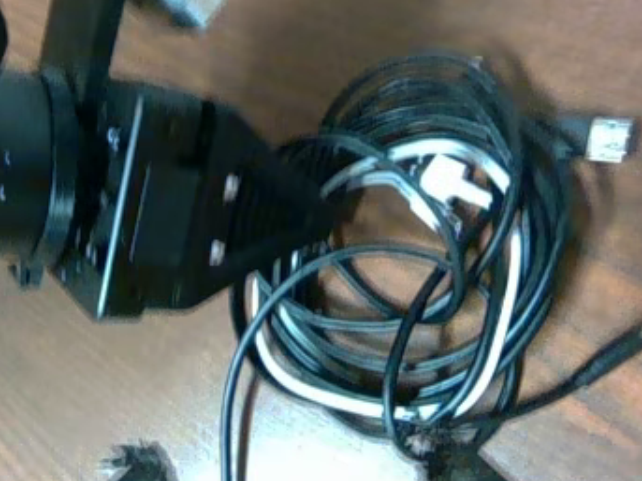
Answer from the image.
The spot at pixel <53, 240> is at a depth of 6 inches.
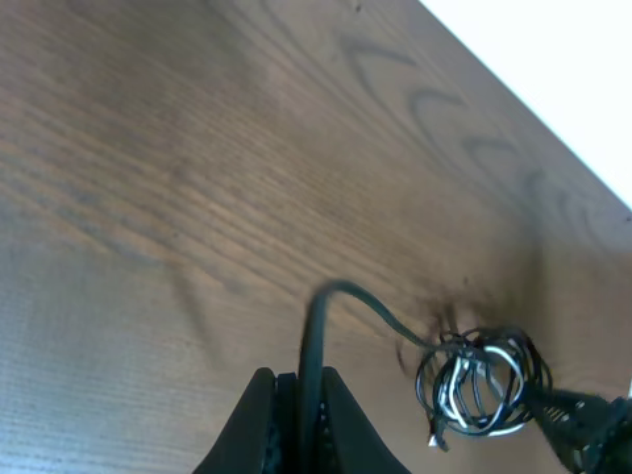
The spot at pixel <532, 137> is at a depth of 24 inches.
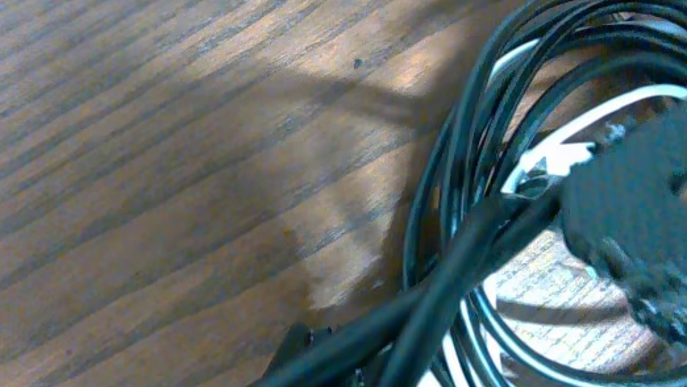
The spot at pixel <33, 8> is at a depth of 4 inches.
